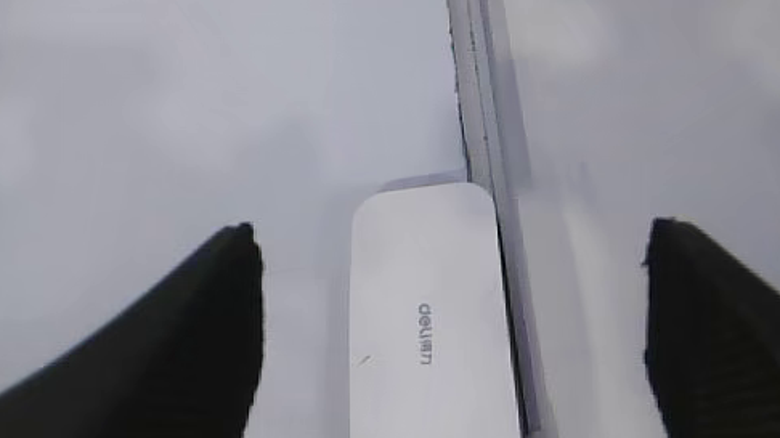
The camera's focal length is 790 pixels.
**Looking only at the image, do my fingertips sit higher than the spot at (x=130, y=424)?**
Yes.

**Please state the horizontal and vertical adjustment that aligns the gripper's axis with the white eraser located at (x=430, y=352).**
That's 0.005 m to the left and 0.127 m down.

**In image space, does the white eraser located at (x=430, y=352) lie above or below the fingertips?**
In the image, the white eraser located at (x=430, y=352) is below the fingertips.

